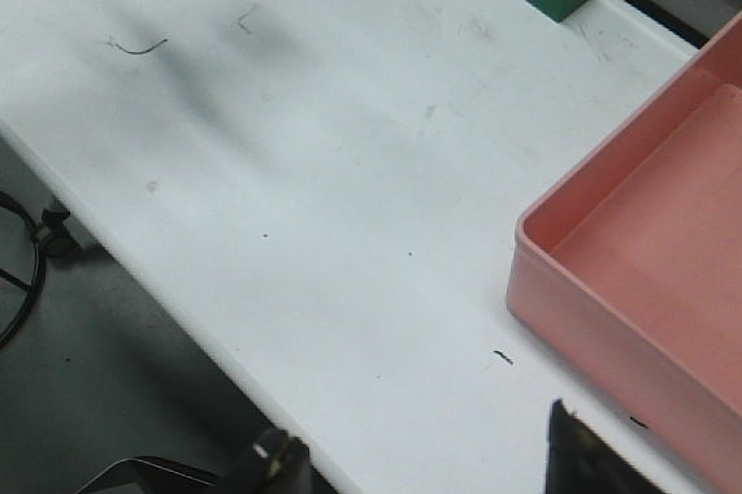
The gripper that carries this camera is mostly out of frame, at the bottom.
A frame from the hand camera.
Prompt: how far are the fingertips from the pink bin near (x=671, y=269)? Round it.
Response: about 40 centimetres

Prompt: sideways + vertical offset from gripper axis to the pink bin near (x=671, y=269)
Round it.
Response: right 18 centimetres / down 8 centimetres

